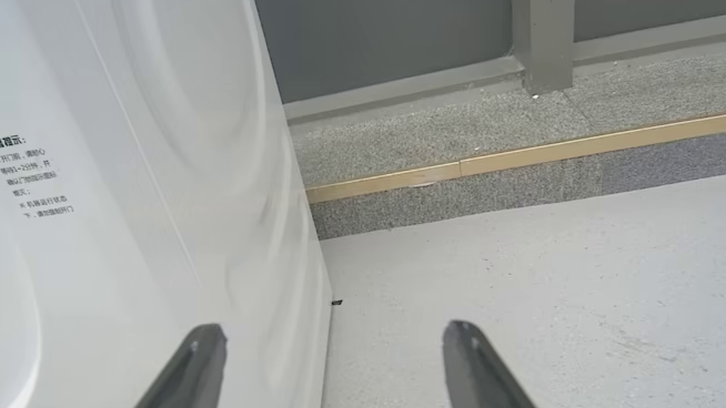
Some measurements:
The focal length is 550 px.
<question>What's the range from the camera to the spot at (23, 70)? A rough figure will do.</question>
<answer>approx. 26 cm</answer>
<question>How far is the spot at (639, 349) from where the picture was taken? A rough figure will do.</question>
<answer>approx. 69 cm</answer>
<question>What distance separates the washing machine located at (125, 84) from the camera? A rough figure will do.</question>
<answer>approx. 33 cm</answer>
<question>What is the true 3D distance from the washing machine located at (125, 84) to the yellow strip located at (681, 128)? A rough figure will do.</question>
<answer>approx. 93 cm</answer>
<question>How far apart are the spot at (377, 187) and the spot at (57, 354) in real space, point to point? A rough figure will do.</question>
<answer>approx. 72 cm</answer>
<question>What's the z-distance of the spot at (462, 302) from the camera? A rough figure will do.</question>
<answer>approx. 83 cm</answer>
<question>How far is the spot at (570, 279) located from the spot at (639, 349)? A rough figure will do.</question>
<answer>approx. 16 cm</answer>
